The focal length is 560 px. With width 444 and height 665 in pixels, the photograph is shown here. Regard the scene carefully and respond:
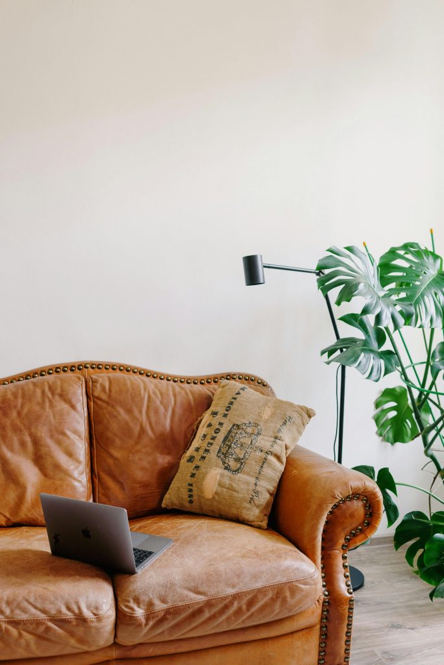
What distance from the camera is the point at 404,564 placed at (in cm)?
252

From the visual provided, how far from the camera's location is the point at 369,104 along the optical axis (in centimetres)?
271

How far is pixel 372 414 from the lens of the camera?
278 centimetres

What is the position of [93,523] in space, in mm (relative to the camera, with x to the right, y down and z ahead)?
(-349, 519, 1517)

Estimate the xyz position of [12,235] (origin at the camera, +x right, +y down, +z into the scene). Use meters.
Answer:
(-0.87, -0.40, 2.32)

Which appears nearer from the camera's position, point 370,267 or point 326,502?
point 326,502

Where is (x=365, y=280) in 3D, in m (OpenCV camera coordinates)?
(0.53, -0.19, 2.04)

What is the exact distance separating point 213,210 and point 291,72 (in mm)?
756

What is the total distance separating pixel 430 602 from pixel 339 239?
1616mm

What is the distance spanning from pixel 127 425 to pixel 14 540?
1.84 feet

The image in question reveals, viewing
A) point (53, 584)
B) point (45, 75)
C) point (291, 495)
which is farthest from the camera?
point (45, 75)

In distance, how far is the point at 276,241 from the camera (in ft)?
8.63

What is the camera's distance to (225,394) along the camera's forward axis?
2.19m

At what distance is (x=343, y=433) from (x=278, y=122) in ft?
4.88

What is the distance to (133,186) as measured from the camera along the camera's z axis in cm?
244

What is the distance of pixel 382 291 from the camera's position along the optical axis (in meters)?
2.13

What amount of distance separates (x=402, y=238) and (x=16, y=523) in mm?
2151

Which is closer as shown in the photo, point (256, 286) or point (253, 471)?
point (253, 471)

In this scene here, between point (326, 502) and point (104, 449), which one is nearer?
point (326, 502)

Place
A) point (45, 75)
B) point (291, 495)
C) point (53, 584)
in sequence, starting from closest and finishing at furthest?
point (53, 584) → point (291, 495) → point (45, 75)

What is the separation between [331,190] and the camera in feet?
8.81

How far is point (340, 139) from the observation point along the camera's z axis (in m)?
2.68

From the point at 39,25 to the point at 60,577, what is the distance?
83.3 inches
